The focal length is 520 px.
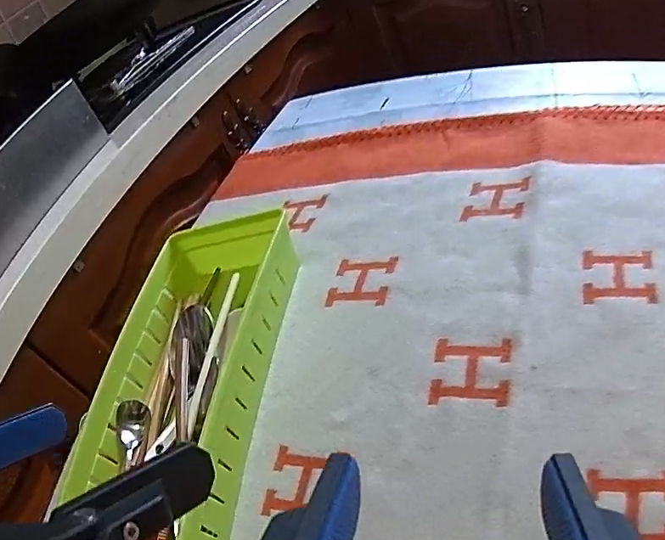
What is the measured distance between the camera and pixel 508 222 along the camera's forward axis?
34.6 cm

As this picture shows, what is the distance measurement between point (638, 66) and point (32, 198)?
0.634 meters

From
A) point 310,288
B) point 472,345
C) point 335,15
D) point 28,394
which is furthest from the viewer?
point 335,15

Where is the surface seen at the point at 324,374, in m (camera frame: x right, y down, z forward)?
(-0.006, 0.064, 0.318)

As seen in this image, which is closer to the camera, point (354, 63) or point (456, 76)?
point (456, 76)

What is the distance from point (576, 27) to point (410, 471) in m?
0.834

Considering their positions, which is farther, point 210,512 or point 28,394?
point 28,394

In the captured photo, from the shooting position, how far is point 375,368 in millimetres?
305

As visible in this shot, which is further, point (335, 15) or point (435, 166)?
point (335, 15)

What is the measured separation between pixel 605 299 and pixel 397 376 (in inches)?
5.18

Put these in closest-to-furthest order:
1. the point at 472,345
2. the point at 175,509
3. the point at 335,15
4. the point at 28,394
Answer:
the point at 175,509
the point at 472,345
the point at 28,394
the point at 335,15

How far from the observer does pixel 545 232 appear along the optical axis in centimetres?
32.7

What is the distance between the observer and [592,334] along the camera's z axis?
260mm

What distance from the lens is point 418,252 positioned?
1.183 ft

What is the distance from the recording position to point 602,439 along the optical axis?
0.712 feet

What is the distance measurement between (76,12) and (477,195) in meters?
0.606

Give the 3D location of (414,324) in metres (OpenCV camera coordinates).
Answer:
(0.051, 0.034, 0.317)

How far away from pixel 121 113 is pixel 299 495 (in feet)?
1.707

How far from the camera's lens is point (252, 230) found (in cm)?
40.1

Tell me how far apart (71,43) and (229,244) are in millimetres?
500

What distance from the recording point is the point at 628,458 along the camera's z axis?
0.204 m

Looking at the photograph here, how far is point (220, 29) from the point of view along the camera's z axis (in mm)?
716

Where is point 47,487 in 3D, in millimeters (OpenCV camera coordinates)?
(-295, 197, 427)
